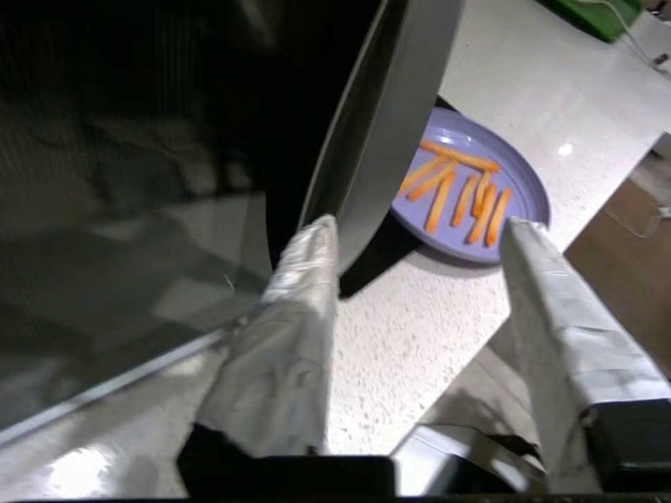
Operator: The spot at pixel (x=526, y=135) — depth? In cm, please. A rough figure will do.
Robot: 57
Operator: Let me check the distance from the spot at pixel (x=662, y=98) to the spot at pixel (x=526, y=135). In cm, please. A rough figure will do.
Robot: 43
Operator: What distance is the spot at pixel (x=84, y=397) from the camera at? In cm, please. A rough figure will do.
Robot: 26
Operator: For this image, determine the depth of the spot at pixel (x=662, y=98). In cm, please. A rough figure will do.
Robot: 78
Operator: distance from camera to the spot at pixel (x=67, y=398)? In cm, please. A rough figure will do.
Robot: 25
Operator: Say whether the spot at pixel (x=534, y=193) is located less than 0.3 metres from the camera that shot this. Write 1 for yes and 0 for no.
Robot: 0
